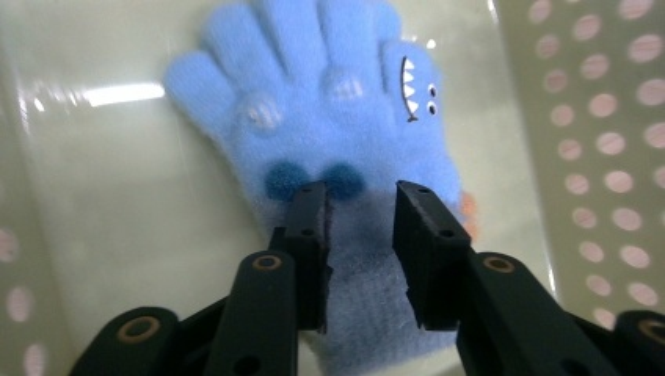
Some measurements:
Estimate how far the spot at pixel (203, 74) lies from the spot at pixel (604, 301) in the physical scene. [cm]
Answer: I'd say 18.4 centimetres.
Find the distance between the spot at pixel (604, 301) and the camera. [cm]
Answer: Somewhere near 14.5 centimetres.
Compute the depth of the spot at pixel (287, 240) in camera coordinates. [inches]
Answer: About 2.8 inches from the camera.
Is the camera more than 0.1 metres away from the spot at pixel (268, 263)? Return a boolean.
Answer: False
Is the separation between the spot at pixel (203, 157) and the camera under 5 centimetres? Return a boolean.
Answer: False
